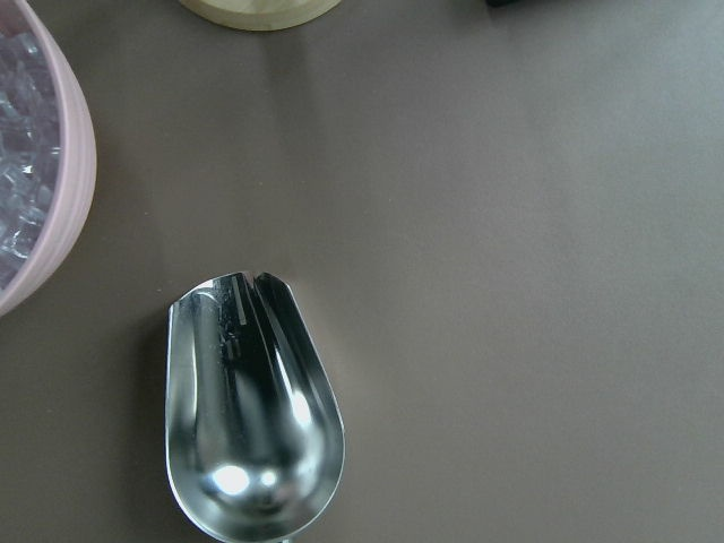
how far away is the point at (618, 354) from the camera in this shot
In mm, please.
328
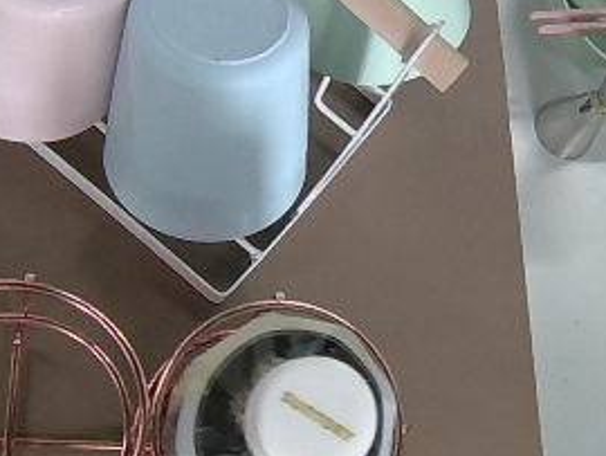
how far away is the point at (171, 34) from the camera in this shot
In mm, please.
328
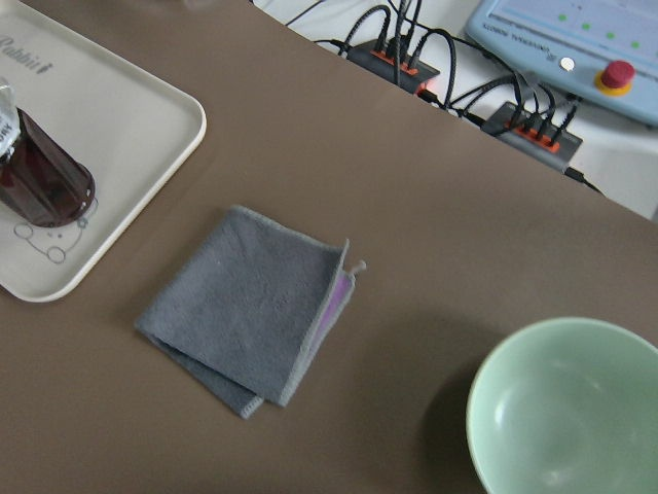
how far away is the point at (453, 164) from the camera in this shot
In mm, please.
401
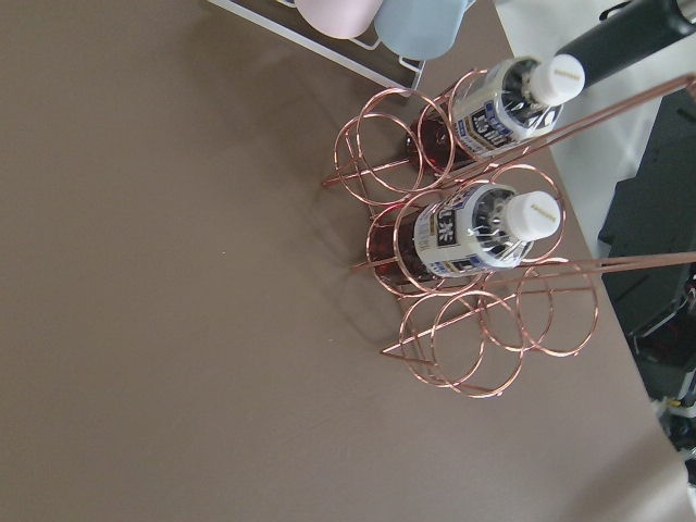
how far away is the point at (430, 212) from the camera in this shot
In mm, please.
406
